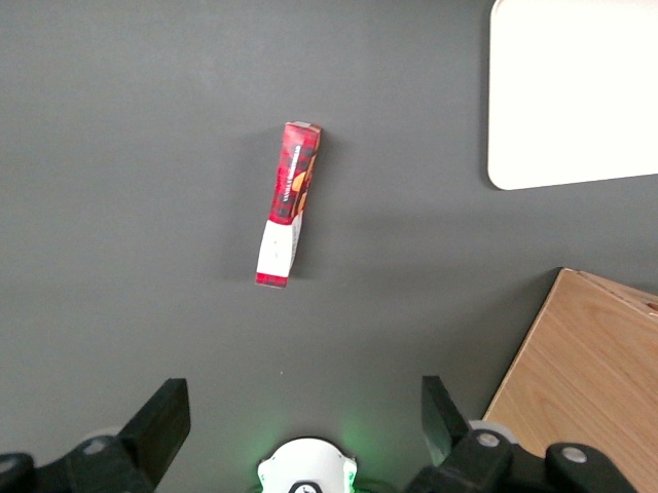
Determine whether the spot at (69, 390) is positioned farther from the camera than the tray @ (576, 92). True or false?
True
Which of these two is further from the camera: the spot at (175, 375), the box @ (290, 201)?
The spot at (175, 375) is deeper.
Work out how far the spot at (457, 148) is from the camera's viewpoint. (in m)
It's about 0.572 meters away.
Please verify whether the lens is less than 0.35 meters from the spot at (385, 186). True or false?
False
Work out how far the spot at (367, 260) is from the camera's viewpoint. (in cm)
62.2 centimeters from the camera.
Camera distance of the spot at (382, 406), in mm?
The depth is 714 millimeters.
